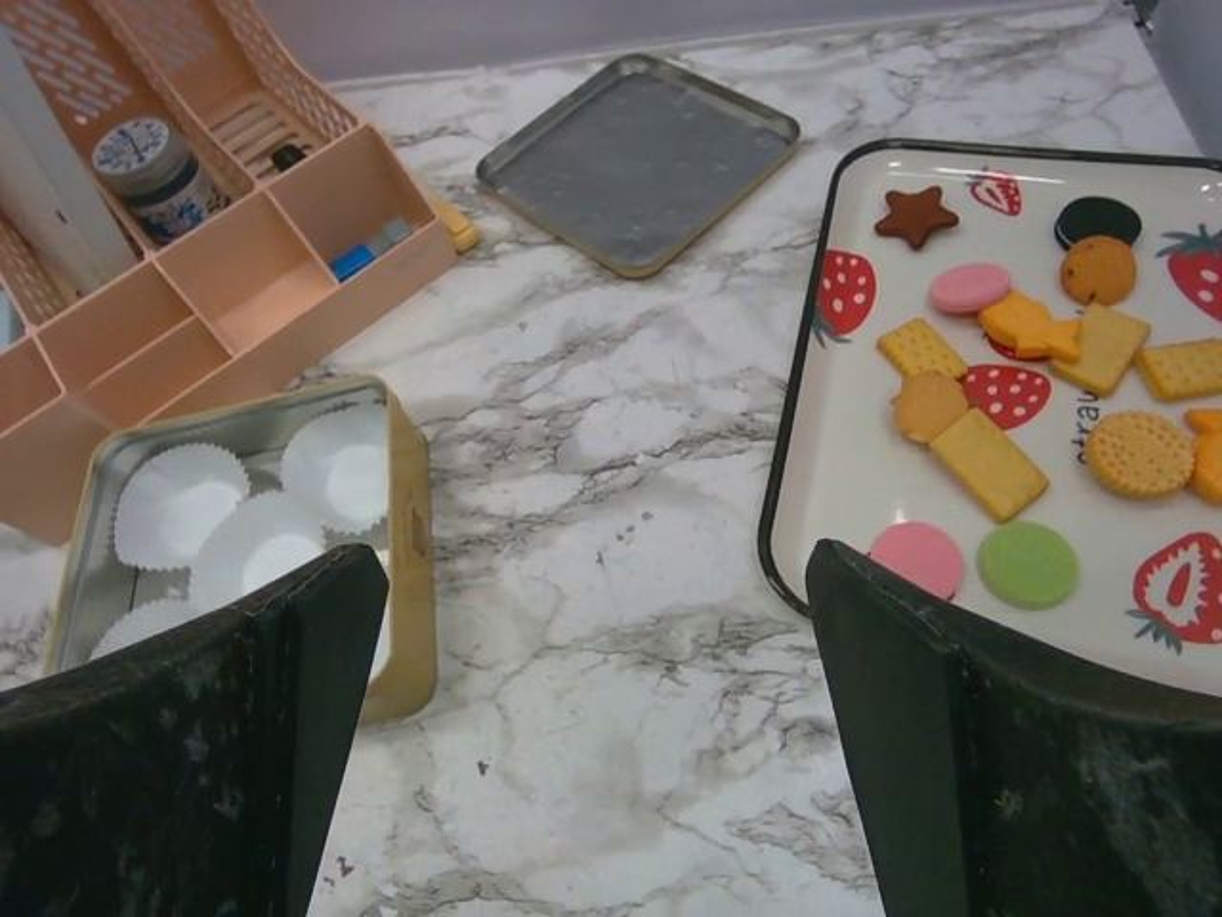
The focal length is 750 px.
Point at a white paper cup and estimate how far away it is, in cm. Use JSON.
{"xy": [270, 535], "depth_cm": 43.8}
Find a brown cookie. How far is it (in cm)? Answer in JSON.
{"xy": [1100, 266], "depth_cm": 44.0}
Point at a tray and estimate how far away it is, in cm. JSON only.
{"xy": [646, 153], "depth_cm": 56.9}
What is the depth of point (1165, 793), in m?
0.052
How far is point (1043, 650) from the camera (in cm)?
8.9
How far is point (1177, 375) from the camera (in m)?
0.403
